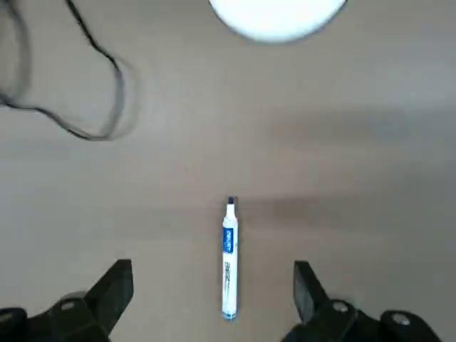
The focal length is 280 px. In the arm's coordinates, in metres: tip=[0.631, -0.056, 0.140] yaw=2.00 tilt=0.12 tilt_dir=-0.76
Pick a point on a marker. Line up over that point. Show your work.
Marker: at (228, 260)
Going straight down, the gripper lands at: (239, 198)
Gap right in the picture ≈ -0.011 m
Gap up in the picture ≈ -0.064 m
Picture right, in the arm's axes = (cos(yaw), sin(yaw)) = (cos(2.00), sin(2.00)) = (-0.416, 0.909)
Picture up, in the arm's axes = (-sin(yaw), cos(yaw)) = (-0.909, -0.416)
Move = gap right × picture right + gap up × picture up = -0.011 × (-0.416, 0.909) + (-0.064) × (-0.909, -0.416) = (0.063, 0.017) m
New position = tip + move = (0.631, -0.056) + (0.063, 0.017) = (0.694, -0.039) m
Length of the move = √(0.063² + 0.017²) = 0.065 m
Lined up to begin with (within 0.02 m)? 0.065 ≥ 0.02, so no
